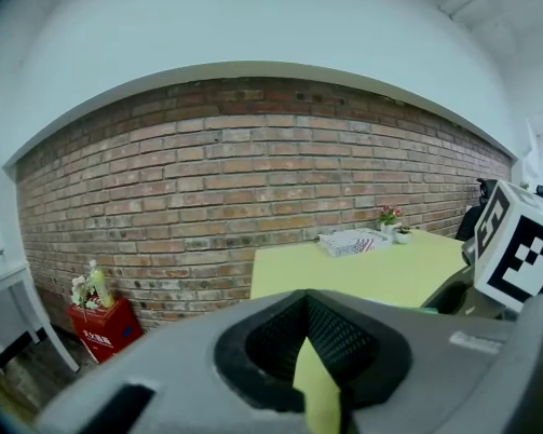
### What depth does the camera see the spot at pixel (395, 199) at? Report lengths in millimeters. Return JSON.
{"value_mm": 660}

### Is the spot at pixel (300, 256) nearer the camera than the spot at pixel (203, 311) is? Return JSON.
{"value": true}

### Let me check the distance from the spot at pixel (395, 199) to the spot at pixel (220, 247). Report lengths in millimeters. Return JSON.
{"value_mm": 839}

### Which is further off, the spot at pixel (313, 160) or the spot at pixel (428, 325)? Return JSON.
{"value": "spot at pixel (313, 160)"}

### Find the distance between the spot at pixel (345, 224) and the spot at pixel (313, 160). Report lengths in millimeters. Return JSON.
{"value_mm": 310}

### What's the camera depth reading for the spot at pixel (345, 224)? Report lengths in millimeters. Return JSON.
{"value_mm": 662}

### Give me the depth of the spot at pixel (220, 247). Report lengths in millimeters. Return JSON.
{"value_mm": 645}

